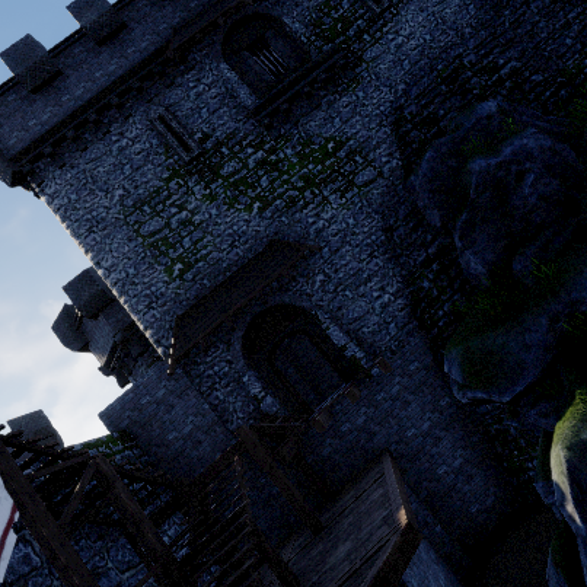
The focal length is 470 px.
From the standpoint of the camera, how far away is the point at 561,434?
827 centimetres

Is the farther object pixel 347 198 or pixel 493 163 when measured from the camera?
pixel 347 198

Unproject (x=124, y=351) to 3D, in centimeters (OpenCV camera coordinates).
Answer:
(-748, 258, 2250)

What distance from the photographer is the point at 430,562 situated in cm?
1148

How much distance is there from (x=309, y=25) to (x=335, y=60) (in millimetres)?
2176

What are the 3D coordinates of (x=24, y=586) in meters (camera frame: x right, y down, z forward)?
(-4.84, 5.33, 9.58)

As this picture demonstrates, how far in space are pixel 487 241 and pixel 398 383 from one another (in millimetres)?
5632

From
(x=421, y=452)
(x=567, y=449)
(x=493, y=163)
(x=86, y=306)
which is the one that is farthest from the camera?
(x=86, y=306)

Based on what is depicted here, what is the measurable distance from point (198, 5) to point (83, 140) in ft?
22.3

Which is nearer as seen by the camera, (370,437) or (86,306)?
(370,437)

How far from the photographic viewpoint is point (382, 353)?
1565 centimetres

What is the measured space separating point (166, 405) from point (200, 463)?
2197 millimetres

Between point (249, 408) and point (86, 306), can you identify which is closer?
point (249, 408)

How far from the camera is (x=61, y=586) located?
33.5 ft

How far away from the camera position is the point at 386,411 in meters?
15.3

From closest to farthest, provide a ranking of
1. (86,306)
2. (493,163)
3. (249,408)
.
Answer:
(493,163) < (249,408) < (86,306)

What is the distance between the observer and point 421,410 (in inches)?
595

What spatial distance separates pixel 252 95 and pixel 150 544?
14465 mm

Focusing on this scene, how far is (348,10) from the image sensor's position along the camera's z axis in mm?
17524

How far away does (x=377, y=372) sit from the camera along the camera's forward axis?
1527 centimetres

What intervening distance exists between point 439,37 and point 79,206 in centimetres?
1487

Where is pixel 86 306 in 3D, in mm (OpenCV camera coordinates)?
(-8828, 506, 21713)

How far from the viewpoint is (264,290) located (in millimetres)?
16530
